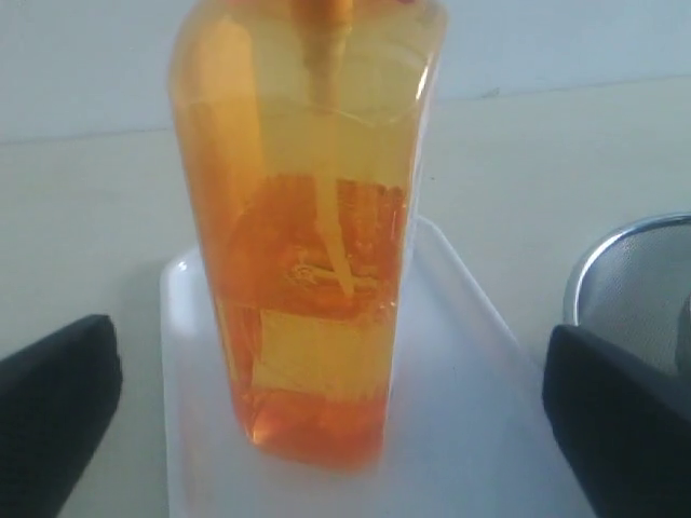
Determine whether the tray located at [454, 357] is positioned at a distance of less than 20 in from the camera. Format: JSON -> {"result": true}
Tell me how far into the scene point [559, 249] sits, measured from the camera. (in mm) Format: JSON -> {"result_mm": 402}
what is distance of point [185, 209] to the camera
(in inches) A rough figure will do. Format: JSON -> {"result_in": 18}
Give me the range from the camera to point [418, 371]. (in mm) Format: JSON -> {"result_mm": 315}
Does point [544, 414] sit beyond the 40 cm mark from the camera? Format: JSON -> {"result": false}
